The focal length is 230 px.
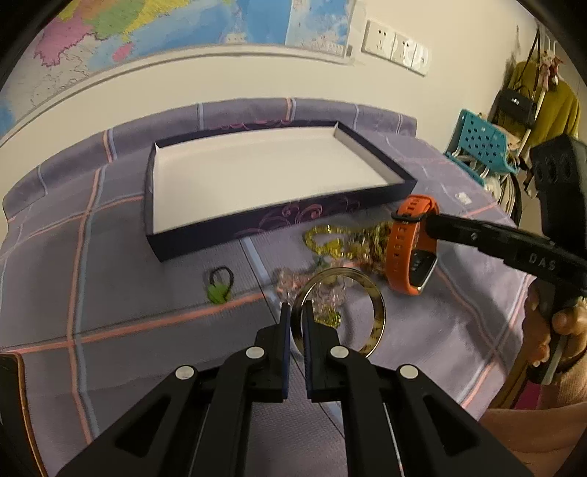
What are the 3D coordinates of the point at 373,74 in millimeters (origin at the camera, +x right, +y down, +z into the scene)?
(185, -420, 377)

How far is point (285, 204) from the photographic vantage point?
0.587 feet

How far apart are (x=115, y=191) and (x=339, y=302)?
0.277 metres

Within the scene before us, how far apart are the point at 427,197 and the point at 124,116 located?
44.0 centimetres

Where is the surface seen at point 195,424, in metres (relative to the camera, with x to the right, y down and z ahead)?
(-0.033, 0.058, 0.054)

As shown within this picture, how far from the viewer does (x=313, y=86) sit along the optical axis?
0.365 m

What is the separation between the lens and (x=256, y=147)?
0.288 meters

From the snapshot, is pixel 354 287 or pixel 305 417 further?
pixel 354 287

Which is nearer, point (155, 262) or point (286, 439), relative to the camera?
point (286, 439)

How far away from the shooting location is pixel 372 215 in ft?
0.764

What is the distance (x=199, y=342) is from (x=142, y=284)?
0.068m

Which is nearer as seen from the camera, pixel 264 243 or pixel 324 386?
pixel 324 386

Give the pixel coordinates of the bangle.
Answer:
(371,312)

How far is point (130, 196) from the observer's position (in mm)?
200

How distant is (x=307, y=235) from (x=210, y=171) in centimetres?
14.5

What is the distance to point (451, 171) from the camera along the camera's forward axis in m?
0.376

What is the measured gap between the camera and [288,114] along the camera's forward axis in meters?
0.374

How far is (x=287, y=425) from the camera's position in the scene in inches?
4.14
